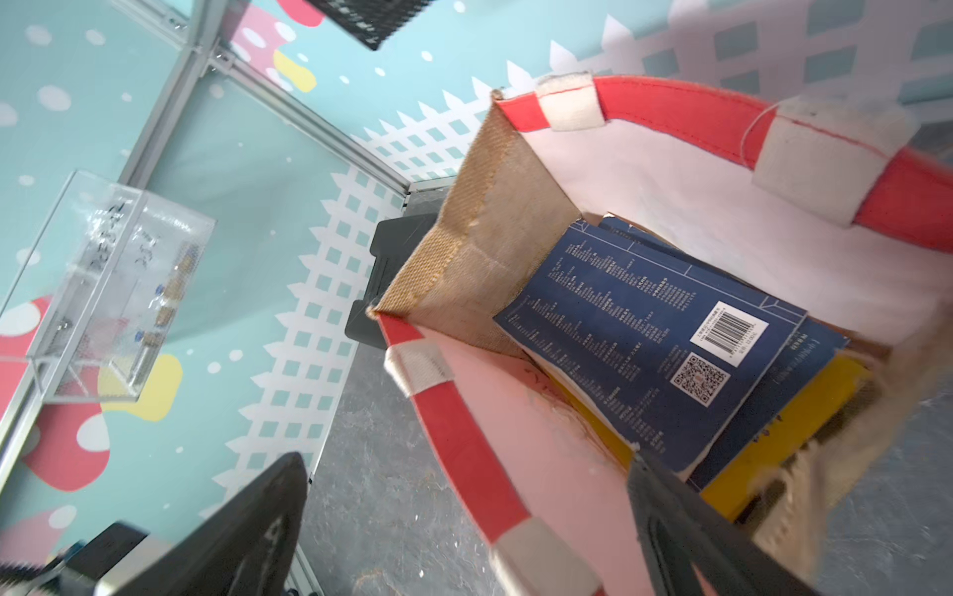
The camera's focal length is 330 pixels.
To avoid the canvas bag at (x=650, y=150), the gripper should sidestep left.
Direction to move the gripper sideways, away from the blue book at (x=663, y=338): left.
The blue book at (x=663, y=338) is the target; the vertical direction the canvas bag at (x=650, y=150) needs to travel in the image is down.
